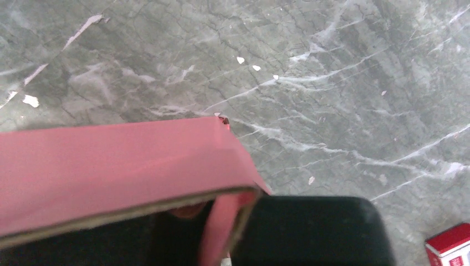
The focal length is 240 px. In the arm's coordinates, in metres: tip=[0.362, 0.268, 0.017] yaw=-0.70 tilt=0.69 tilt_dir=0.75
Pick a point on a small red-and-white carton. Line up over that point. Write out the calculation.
Small red-and-white carton: pixel (448, 246)
Going straight down, the gripper lands at: (229, 158)
Gap right in the picture ~ 0.164 m
Gap up in the picture ~ -0.070 m
Picture right, in the arm's axes = (cos(yaw), sin(yaw)) = (cos(-0.70), sin(-0.70)) = (0.765, -0.644)
Picture up, in the arm's axes = (-sin(yaw), cos(yaw)) = (0.644, 0.765)
Move = gap right * picture right + gap up * picture up = 0.164 * (0.765, -0.644) + (-0.070) * (0.644, 0.765) = (0.080, -0.159) m
New position = tip + move = (0.362, 0.268) + (0.080, -0.159) = (0.442, 0.109) m
Distance to move = sqrt(0.080**2 + (-0.159)**2) = 0.178 m
Lined up to begin with (within 0.02 m)? 0.178 >= 0.02, so no
